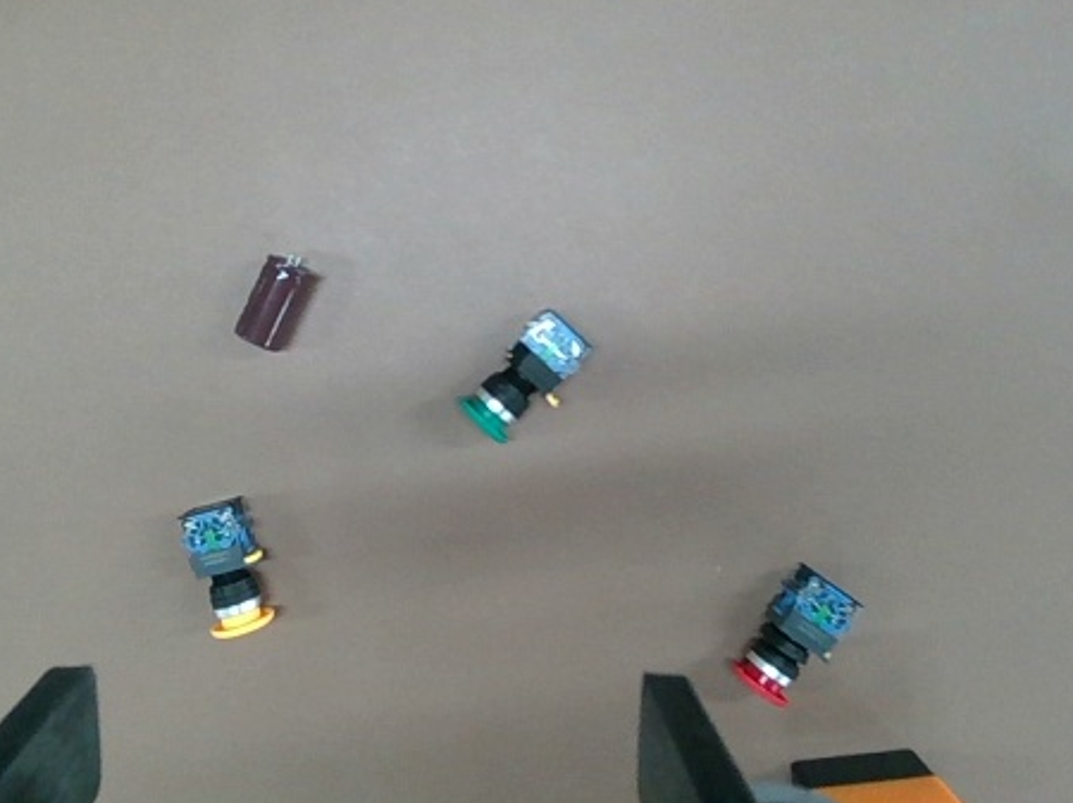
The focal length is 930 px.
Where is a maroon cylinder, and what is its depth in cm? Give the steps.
Position in the image: (284, 282)
Edge pixels: (257, 346), (296, 259)
Size in the image = sqrt((296 - 257)**2 + (346 - 259)**2) = 95 px
Physical size ~ 5.5 cm
Depth = focal length * physical size / size in the image = 930 * 5.5 / 95 = 53.8 cm
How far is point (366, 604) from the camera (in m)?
0.57
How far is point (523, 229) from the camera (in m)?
0.55
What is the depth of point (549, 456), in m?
0.56
